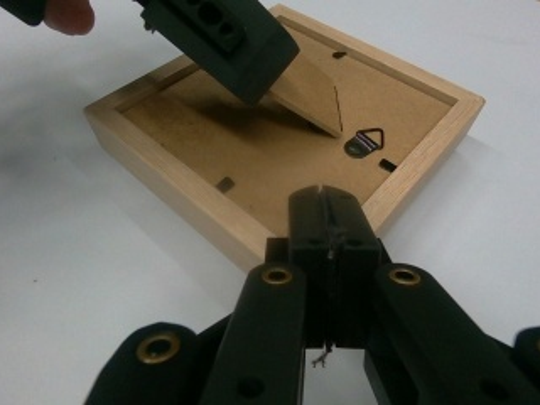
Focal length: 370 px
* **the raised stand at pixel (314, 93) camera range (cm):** 14.7
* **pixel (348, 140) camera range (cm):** 14.2
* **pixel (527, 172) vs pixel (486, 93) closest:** pixel (527, 172)
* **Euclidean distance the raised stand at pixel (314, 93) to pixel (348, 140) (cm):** 2.4
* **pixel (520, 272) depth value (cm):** 13.8
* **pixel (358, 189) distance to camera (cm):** 12.9
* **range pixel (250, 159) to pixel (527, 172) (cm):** 13.3
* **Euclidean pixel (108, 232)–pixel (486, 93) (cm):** 20.9
